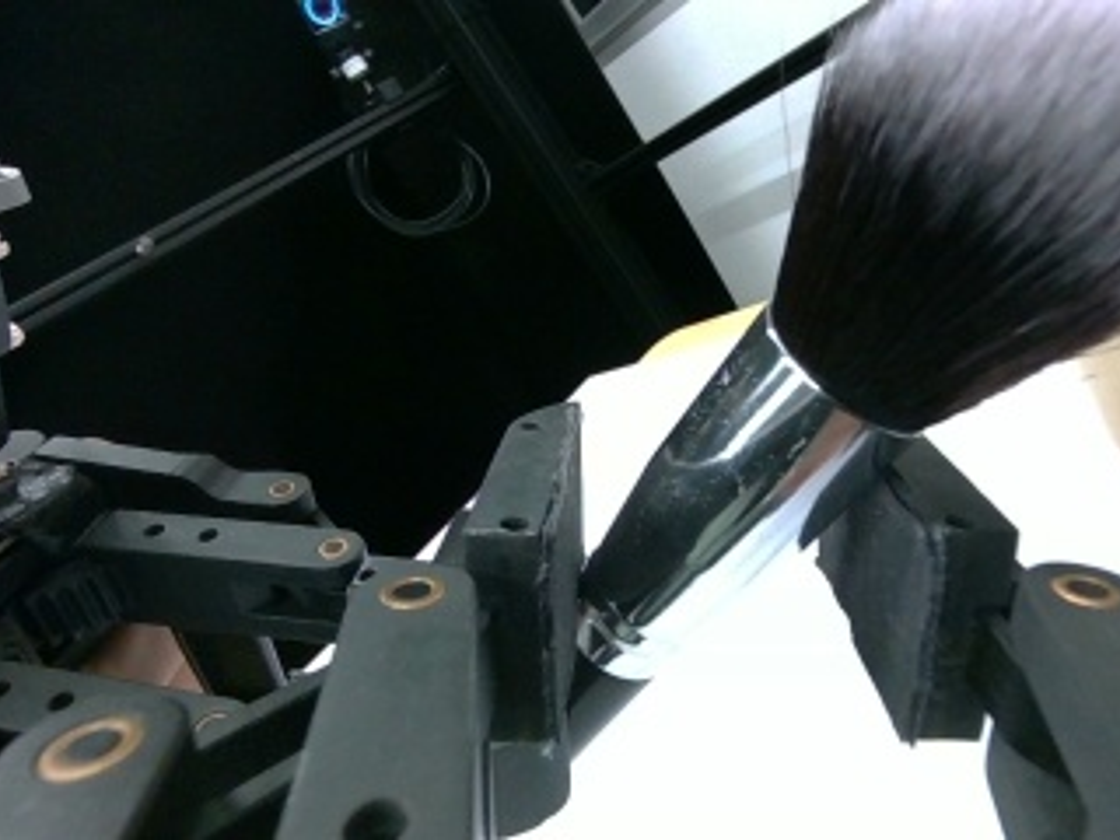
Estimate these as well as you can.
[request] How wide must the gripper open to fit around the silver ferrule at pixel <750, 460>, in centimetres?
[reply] Probably around 1.7 cm.
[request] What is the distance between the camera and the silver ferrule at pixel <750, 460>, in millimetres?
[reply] 76 mm, roughly.
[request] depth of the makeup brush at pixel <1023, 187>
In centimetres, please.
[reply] 5.4 cm.
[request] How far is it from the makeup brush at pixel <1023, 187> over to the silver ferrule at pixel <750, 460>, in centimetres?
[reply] ~3.4 cm
